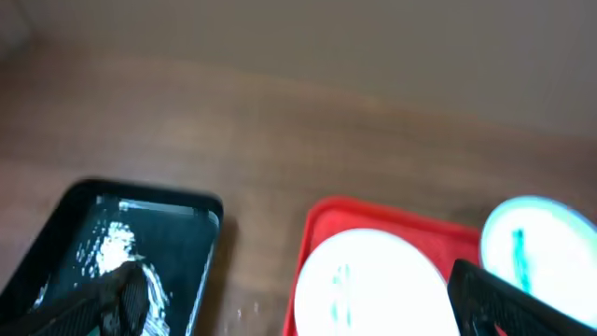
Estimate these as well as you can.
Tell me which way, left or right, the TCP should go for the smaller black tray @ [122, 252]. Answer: Left, judging by the image.
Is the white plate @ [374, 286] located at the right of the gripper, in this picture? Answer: yes
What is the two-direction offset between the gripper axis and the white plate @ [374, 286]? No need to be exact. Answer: It's 9 centimeters right and 22 centimeters down.
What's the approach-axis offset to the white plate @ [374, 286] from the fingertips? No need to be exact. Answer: About 20 centimeters, forward only.
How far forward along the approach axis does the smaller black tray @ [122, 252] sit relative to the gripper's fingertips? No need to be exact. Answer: Roughly 20 centimeters.
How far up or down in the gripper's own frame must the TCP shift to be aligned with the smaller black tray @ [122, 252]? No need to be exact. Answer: Shift 17 centimeters down.
